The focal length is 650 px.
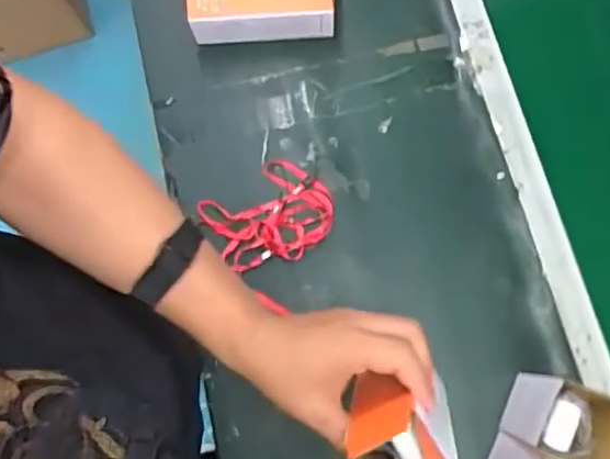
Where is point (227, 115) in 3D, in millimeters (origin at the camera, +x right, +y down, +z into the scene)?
(-97, -144, 815)

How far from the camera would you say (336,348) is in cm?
47.4

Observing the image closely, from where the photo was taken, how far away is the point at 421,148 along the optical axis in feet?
2.586

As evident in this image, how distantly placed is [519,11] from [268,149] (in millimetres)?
475

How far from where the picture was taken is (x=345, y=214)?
78.2 centimetres

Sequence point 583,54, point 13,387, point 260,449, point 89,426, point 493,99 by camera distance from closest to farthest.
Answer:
1. point 13,387
2. point 89,426
3. point 260,449
4. point 493,99
5. point 583,54

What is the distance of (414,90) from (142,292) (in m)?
0.472

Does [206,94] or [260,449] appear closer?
[260,449]

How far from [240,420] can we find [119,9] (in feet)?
4.552

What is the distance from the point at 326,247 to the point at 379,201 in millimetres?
86

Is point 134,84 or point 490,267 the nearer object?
point 490,267

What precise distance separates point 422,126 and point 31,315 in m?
0.541

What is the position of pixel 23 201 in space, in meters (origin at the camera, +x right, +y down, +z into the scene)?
(-0.190, -0.020, 0.448)

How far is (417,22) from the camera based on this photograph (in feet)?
2.727

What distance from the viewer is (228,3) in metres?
0.770

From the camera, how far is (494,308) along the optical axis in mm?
737

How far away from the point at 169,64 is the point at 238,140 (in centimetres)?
13.9

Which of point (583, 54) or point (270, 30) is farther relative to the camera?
point (583, 54)

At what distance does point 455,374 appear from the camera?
0.734 metres

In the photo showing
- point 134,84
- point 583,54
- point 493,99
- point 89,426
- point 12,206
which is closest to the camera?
point 89,426

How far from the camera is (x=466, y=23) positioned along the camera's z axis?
31.99 inches

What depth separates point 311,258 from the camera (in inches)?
30.33

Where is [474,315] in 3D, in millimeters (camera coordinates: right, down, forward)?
(193, 97, 738)
